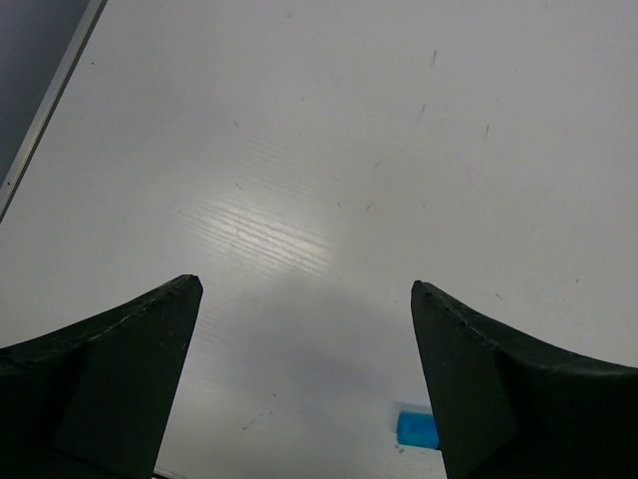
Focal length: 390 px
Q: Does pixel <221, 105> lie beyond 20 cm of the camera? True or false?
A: true
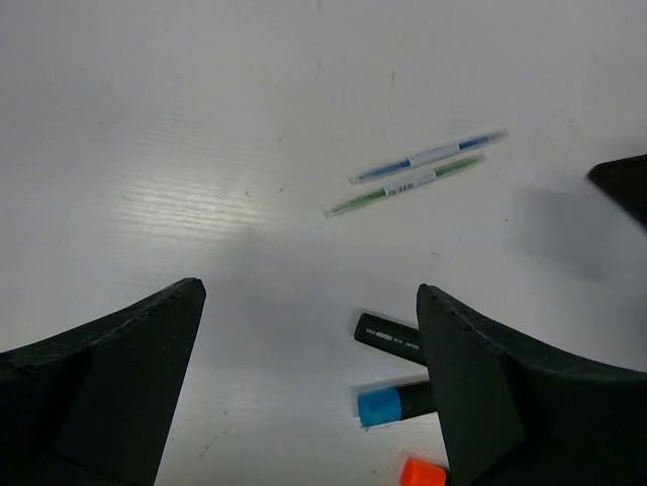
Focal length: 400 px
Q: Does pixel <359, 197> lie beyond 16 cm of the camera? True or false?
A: true
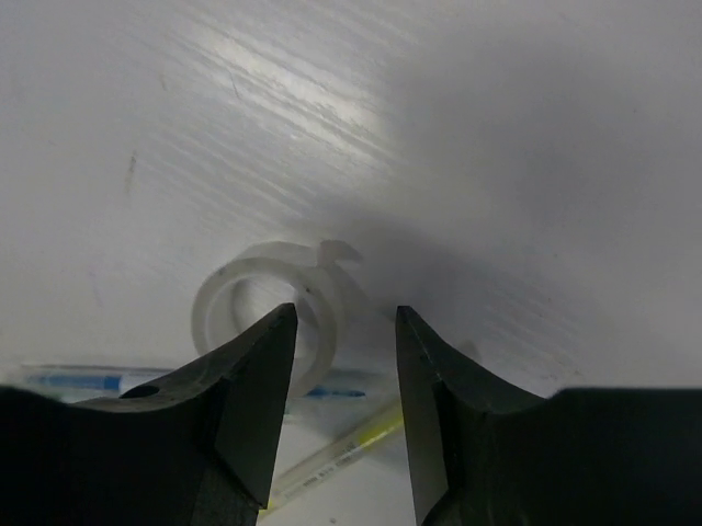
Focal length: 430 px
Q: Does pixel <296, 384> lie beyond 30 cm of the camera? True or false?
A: false
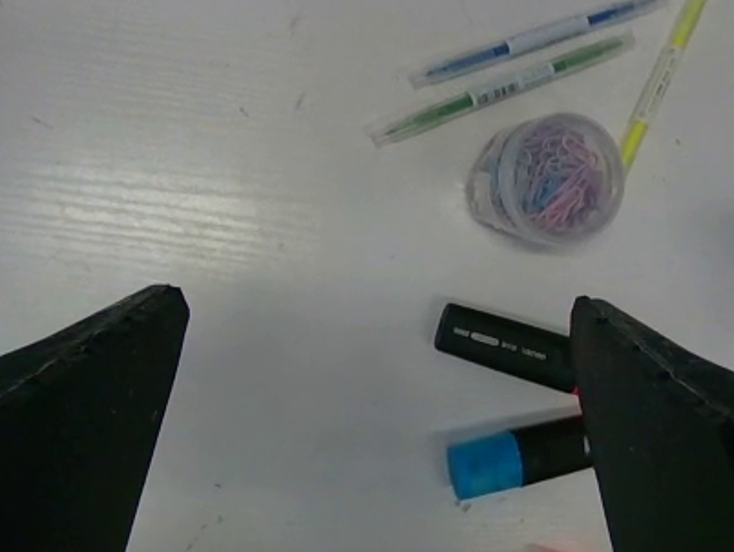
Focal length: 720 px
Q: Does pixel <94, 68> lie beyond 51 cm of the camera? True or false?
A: false
